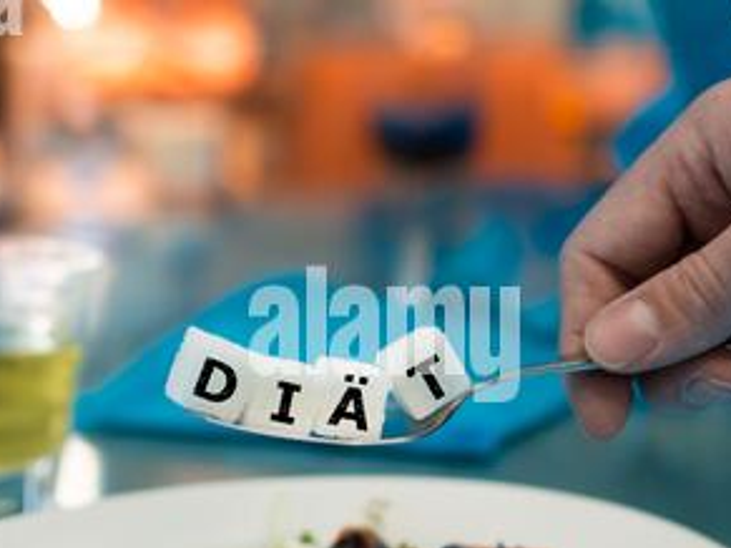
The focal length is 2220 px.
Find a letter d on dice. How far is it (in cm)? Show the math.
Position in the image: (212, 375)
Edges: (184, 340), (239, 416)
Size in the image = √((239 − 184)² + (416 − 340)²) = 94 px
Actual size ≈ 2.3 cm
Distance from the camera = focal length × actual size / size in the image = 2220 × 2.3 / 94 = 54.3 cm
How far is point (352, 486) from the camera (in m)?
0.708
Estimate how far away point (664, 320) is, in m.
0.594
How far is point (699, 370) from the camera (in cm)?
62.3
